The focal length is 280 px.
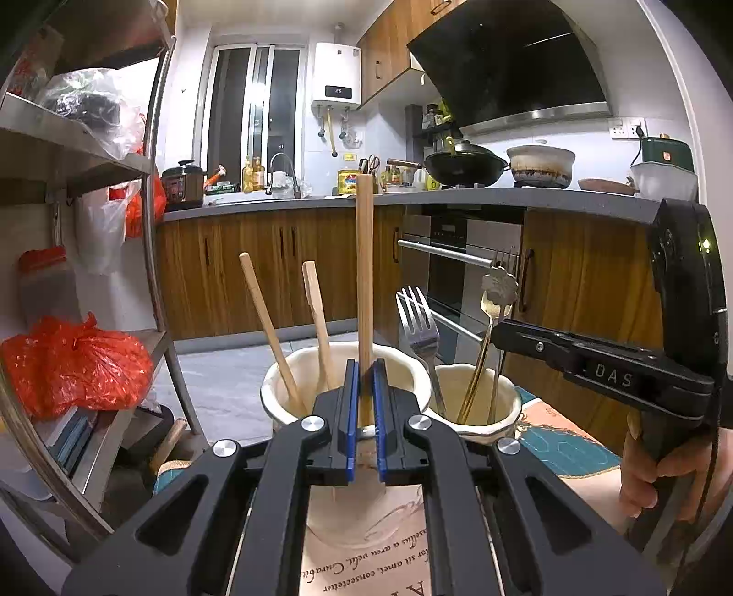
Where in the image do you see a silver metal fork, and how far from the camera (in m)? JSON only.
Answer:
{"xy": [417, 321], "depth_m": 0.209}

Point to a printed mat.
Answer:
[367, 564]

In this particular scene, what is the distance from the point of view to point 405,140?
1.763 m

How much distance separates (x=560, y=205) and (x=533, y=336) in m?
0.456

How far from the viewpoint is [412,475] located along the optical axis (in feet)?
0.219

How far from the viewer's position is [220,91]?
149.8 centimetres

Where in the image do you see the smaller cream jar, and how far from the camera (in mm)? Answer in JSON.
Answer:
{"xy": [509, 404], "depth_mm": 170}

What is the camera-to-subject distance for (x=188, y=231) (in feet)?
3.926

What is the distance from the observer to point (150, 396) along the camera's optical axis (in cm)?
67.0

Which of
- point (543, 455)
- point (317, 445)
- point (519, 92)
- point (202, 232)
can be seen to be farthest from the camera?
point (202, 232)

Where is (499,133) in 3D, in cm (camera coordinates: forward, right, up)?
(112.9, 69.4, 84.8)

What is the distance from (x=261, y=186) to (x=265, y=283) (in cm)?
79.2

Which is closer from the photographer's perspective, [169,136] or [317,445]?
[317,445]

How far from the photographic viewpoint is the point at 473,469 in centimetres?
6.4

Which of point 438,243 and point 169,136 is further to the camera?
point 169,136

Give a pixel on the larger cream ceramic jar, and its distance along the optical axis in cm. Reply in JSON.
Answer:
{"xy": [284, 394], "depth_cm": 14.0}

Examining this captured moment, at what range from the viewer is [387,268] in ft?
4.198

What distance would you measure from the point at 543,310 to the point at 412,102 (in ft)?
5.619

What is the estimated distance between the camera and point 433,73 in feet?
3.526

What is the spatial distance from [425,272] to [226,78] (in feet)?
6.928

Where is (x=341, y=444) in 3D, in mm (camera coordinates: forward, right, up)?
(75, -6, -42)
